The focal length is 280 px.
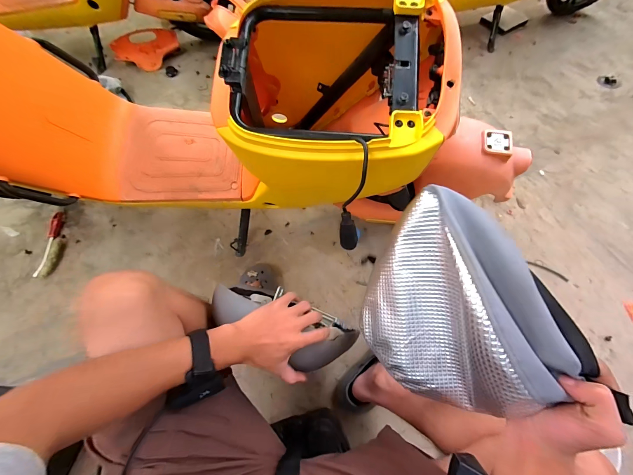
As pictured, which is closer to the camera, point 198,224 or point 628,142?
point 198,224

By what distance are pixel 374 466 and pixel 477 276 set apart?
12.04 inches

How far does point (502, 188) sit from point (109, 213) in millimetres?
1149

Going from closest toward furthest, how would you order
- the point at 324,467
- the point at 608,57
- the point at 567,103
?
the point at 324,467, the point at 567,103, the point at 608,57

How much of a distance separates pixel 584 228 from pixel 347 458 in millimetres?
1039

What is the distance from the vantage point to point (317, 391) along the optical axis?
69.6 centimetres

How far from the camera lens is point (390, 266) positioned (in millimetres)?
420

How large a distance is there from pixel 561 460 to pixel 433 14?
0.536 meters

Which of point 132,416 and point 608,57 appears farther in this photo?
point 608,57

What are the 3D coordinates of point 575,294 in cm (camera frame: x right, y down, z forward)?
(75.3, 16.4, 79.9)

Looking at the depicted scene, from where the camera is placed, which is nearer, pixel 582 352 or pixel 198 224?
pixel 582 352

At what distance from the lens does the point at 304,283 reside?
0.788 metres

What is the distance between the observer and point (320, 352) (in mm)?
451

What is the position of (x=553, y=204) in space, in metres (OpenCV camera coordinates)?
(0.812, -0.112, 0.943)

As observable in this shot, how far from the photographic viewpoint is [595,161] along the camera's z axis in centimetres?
100.9

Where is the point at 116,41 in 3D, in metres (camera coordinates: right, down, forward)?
(-0.896, -0.878, 1.236)

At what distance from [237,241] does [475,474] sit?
748 millimetres

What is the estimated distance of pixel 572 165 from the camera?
1006mm

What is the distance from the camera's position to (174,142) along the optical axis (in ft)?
2.365

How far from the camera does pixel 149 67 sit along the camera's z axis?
127.0 cm

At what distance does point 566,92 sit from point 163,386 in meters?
1.730

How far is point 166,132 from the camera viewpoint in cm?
72.4

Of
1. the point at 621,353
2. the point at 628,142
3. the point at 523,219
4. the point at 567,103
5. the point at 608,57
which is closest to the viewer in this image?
the point at 621,353
